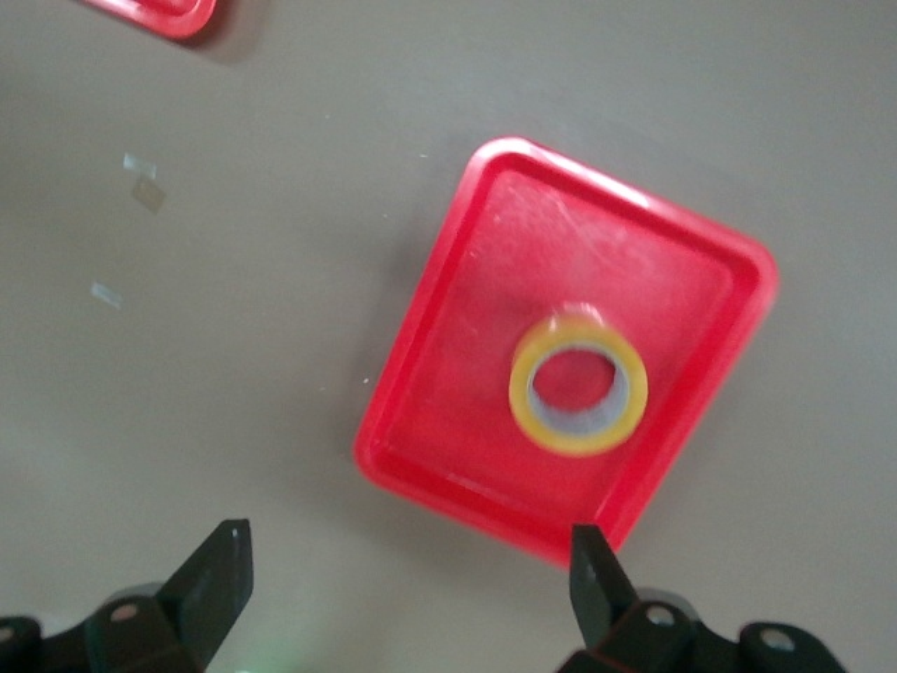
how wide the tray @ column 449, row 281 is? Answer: 10.4 inches.
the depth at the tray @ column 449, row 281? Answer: 18.9 inches.
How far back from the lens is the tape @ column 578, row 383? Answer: 19.4 inches.
